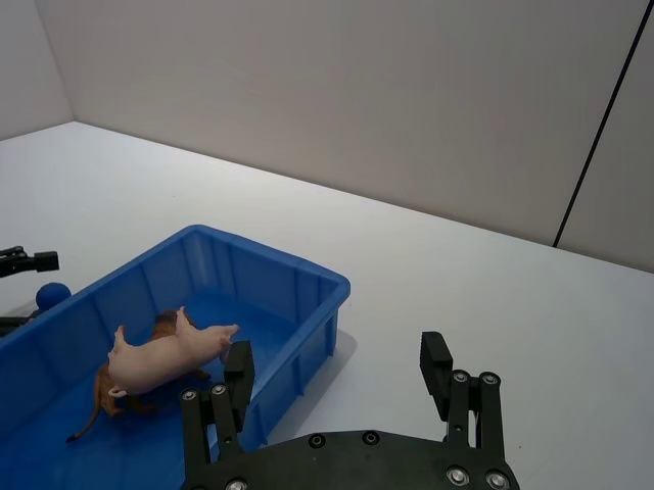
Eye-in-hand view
range to the spot at pixel 425,132	50.6 cm.
distance from the spot at pixel 425,132 to the spot at pixel 205,236	30.1 cm.
the spot at pixel 261,17 vs the spot at pixel 205,236 nearer	The spot at pixel 205,236.
